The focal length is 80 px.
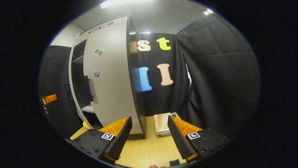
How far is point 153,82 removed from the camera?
90.5 cm

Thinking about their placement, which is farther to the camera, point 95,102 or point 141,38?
point 141,38

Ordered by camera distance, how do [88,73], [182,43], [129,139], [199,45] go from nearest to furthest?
[88,73]
[129,139]
[199,45]
[182,43]

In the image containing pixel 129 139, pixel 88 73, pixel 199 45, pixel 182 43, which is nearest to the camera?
pixel 88 73

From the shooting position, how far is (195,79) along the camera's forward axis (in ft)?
2.54

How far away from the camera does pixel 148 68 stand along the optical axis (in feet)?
2.65

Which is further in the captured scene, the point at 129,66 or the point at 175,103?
the point at 175,103

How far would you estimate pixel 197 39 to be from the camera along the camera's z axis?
21.83 inches

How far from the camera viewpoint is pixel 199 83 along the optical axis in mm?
704

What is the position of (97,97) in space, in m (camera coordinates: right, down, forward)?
(-0.294, 0.075, 0.336)

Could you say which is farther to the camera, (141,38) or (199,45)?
(141,38)

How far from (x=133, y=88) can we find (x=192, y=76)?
2.605 feet

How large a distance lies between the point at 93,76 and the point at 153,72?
70.9cm

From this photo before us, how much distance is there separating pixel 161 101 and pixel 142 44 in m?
0.92

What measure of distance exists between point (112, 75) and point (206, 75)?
80.2 cm

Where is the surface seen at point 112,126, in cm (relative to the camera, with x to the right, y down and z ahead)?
(-6.4, 7.7, 9.8)

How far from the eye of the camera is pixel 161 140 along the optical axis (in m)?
0.43

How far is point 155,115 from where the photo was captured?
2.265ft

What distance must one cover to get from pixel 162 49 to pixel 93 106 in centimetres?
109.6

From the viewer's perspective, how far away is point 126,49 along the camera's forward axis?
1.017ft

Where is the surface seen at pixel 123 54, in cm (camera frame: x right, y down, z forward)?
(-12.5, -16.9, 31.2)

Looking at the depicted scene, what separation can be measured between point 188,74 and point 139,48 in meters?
0.78

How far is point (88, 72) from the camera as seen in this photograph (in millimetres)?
295
